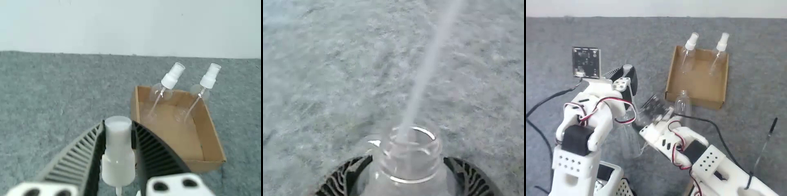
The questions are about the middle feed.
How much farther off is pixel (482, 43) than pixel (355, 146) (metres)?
0.054 m
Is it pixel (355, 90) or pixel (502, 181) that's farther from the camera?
pixel (355, 90)
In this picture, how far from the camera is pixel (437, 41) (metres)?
0.284 m
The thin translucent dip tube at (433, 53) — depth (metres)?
0.276 m
